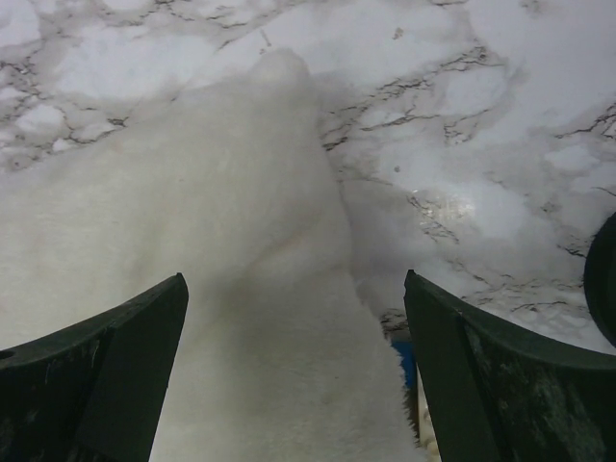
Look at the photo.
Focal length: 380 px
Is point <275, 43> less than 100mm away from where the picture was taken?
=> No.
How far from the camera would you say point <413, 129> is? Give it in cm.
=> 23.5cm.
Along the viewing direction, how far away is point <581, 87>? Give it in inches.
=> 8.5in.
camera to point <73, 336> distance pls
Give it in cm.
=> 8.7cm.
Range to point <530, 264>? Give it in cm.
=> 22.4cm.
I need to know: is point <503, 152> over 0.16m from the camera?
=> Yes.
